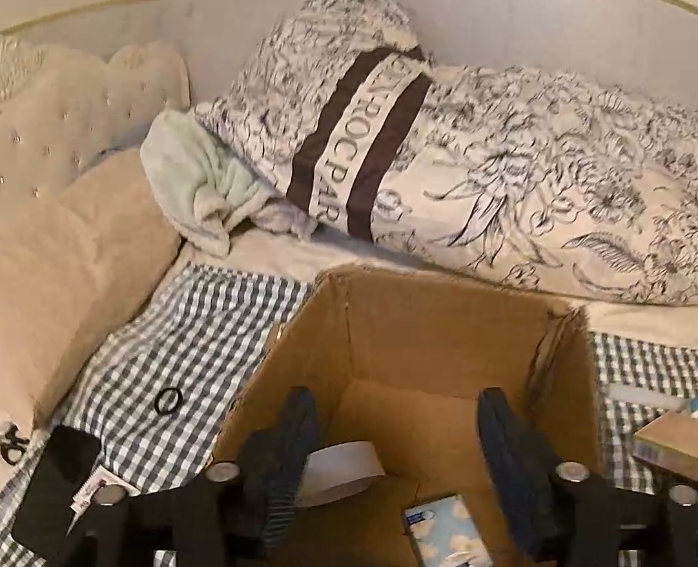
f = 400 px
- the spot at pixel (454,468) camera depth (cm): 33.6
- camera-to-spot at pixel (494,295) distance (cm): 31.5
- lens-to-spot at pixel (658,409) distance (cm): 35.2
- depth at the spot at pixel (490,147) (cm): 50.8
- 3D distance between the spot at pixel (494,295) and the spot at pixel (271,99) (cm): 54.5
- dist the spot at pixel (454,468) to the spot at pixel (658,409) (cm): 27.1
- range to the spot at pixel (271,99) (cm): 65.1
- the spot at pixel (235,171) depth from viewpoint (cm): 65.4
